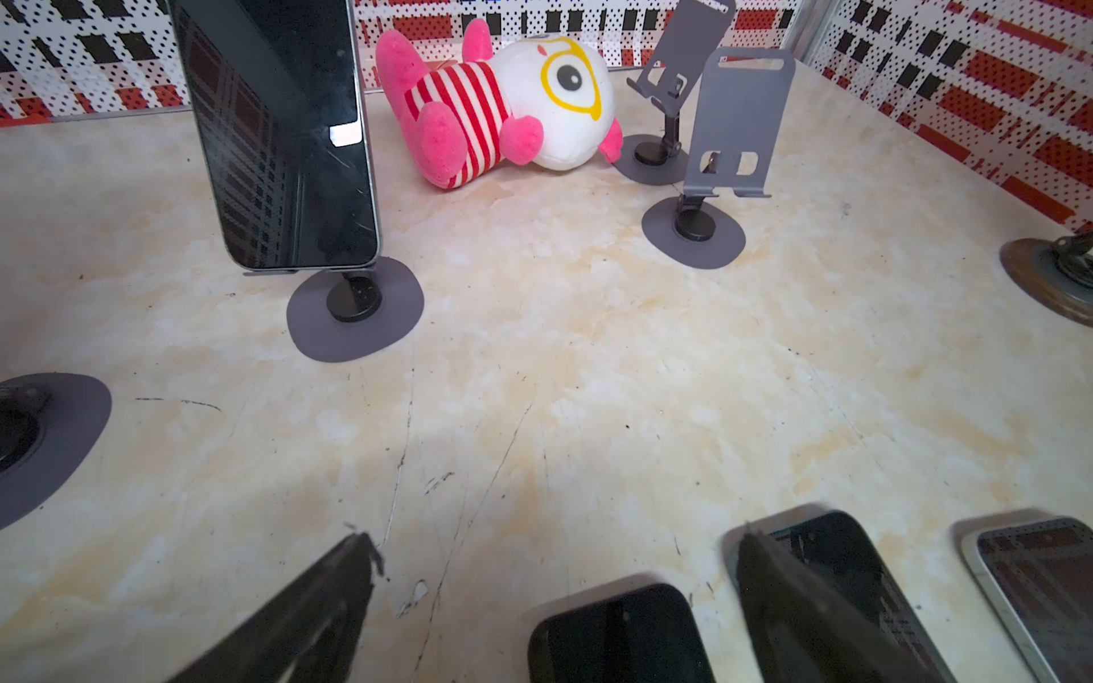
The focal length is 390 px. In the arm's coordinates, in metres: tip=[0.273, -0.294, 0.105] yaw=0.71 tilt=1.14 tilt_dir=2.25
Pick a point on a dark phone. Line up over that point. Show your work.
Dark phone: at (829, 542)
Where the gripper would land: (536, 608)
Gap right in the image ≈ 0.139 m
Gap up in the image ≈ 0.023 m
Image right, in the arm's axes = (cos(yaw), sin(yaw)) = (cos(0.71), sin(0.71)) = (0.758, 0.652)
Image up, in the arm's axes = (-sin(yaw), cos(yaw)) = (-0.652, 0.758)
Move = gap right × image right + gap up × image up = 0.139 × (0.758, 0.652) + 0.023 × (-0.652, 0.758) = (0.090, 0.108) m
Target = tip + move = (0.273, -0.294) + (0.090, 0.108) = (0.363, -0.186) m
Length of the move = √(0.090² + 0.108²) = 0.141 m
Lined up to begin with (within 0.02 m)? 0.141 ≥ 0.02, so no
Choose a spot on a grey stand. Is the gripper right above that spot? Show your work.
Grey stand: at (389, 304)
Where the gripper would land: (536, 608)
Gap right in the image ≈ -0.102 m
Gap up in the image ≈ 0.159 m
Image right, in the arm's axes = (cos(yaw), sin(yaw)) = (cos(0.71), sin(0.71)) = (0.758, 0.652)
Image up, in the arm's axes = (-sin(yaw), cos(yaw)) = (-0.652, 0.758)
Move = gap right × image right + gap up × image up = -0.102 × (0.758, 0.652) + 0.159 × (-0.652, 0.758) = (-0.181, 0.054) m
Target = tip + move = (0.273, -0.294) + (-0.181, 0.054) = (0.092, -0.240) m
Length of the move = √((-0.181)² + 0.054²) = 0.189 m
Lined up (within 0.02 m)? 0.189 ≥ 0.02, so no
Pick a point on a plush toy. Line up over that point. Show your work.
Plush toy: at (521, 105)
Where the gripper would land: (536, 608)
Gap right in the image ≈ -0.021 m
Gap up in the image ≈ 0.307 m
Image right, in the arm's axes = (cos(yaw), sin(yaw)) = (cos(0.71), sin(0.71)) = (0.758, 0.652)
Image up, in the arm's axes = (-sin(yaw), cos(yaw)) = (-0.652, 0.758)
Move = gap right × image right + gap up × image up = -0.021 × (0.758, 0.652) + 0.307 × (-0.652, 0.758) = (-0.216, 0.219) m
Target = tip + move = (0.273, -0.294) + (-0.216, 0.219) = (0.057, -0.075) m
Length of the move = √((-0.216)² + 0.219²) = 0.308 m
Lined up to begin with (within 0.02 m)? 0.308 ≥ 0.02, so no
